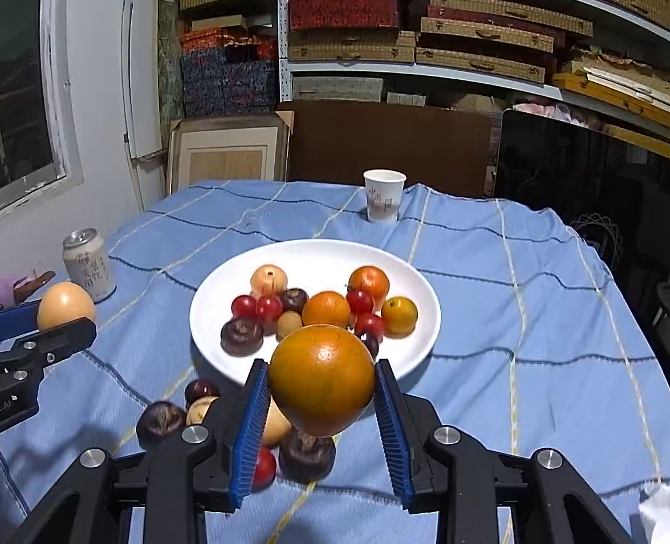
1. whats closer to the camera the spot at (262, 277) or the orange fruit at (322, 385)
orange fruit at (322, 385)
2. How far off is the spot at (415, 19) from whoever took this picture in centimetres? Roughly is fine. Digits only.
112
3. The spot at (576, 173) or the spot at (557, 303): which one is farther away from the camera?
spot at (576, 173)
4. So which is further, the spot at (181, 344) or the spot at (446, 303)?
spot at (446, 303)
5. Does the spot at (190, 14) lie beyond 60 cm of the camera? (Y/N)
Y
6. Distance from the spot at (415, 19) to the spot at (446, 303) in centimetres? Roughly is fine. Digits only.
129
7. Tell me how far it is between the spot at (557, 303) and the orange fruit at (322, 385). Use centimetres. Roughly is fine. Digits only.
42
